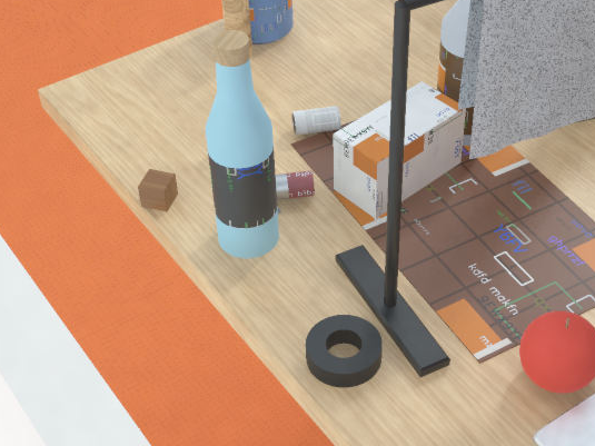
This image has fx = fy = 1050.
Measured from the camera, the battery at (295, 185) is 107 centimeters away.
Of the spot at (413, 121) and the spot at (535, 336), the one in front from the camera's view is the spot at (535, 336).
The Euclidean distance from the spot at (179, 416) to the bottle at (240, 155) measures 102 centimeters.
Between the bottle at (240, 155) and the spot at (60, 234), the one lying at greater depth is the spot at (60, 234).
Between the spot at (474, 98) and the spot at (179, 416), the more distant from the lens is the spot at (179, 416).
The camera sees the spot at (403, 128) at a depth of 81 centimeters.
